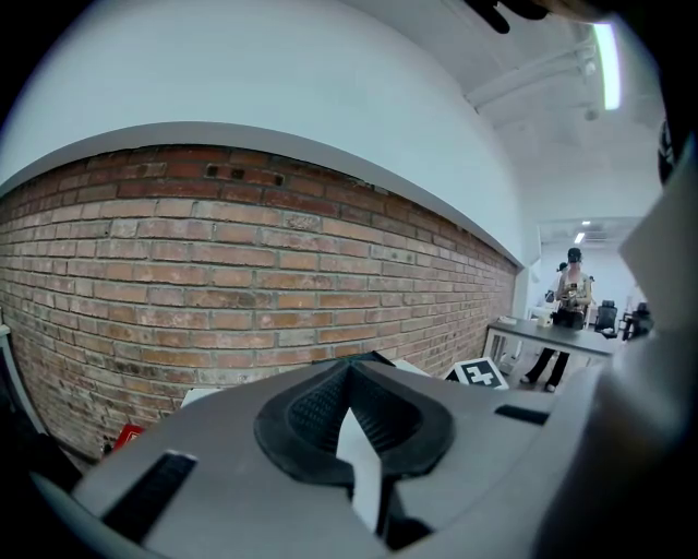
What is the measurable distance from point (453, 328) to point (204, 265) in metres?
1.230

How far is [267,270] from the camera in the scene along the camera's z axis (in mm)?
434

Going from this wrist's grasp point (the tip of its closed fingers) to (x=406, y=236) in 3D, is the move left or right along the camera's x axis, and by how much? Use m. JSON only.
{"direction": "right", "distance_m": 0.237}

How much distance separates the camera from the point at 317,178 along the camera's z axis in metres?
0.479

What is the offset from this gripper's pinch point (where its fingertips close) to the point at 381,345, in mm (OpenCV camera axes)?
(124, 216, 526)

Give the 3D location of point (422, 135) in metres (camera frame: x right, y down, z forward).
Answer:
(0.296, -0.577, 0.503)

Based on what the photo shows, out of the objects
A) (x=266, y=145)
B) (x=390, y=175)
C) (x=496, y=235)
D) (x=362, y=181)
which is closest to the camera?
(x=266, y=145)

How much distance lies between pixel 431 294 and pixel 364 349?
436 mm

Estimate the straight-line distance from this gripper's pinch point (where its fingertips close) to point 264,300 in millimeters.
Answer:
406

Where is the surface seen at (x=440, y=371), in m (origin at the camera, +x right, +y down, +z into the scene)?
(0.583, 0.591, 0.892)

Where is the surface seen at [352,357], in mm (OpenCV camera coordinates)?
(15, 286, 566)

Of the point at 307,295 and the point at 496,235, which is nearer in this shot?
the point at 307,295

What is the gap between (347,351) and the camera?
0.563 meters

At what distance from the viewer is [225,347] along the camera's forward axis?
1.258 feet

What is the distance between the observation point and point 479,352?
4.062 ft

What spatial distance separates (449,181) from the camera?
0.585 meters

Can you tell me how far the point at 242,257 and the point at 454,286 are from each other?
1.039 metres

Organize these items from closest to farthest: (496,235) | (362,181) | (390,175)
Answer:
(390,175), (362,181), (496,235)

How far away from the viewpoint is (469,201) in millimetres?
674

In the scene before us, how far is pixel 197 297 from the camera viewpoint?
0.348 meters

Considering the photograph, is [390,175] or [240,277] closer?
[240,277]

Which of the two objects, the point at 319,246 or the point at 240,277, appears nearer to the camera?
the point at 240,277

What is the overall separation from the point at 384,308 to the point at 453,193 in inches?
22.78

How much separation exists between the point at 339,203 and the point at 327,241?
13.9cm

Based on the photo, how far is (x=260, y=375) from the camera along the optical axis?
42.8cm

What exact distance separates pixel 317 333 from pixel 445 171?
2.684 ft

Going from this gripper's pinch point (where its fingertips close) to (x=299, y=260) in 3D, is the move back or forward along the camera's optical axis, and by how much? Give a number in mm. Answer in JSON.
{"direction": "forward", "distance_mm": 363}
